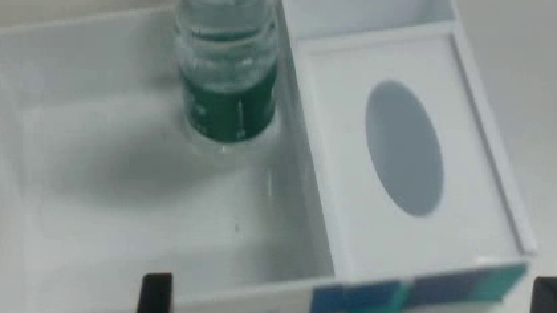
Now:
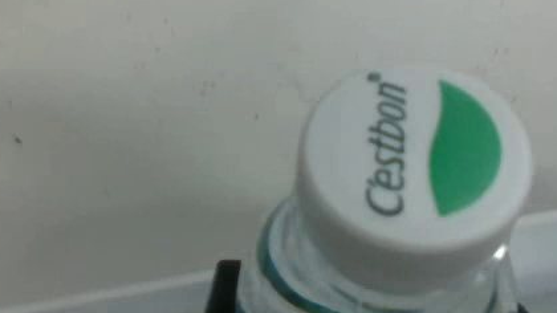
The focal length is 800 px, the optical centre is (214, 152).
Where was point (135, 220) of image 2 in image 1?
[131, 5]
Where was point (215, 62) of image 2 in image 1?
out of view
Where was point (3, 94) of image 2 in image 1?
out of view
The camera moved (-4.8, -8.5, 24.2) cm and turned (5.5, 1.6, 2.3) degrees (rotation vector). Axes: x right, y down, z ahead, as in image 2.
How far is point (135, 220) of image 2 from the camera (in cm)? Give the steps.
In image 1: (131, 5)
Lens distortion: small
With the camera's turn undone = (131, 5) rotated by (-5.5, -1.6, -2.3) degrees = (105, 87)
Parallax in y = 87 - 220 = -133 px
Pixels from centre = 87 - 152 = -65 px
Depth = (focal length * move down - pixels from centre * move ahead) / parallax = (800 * (-8.5) - (-65) * 24.2) / (-133) = (-6800 - (-1573)) / (-133) = -5227 / (-133) = 39.3 cm
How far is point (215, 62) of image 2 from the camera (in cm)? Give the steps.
In image 1: out of view, so can't triangulate
Depth by eye ~ 44.5 cm
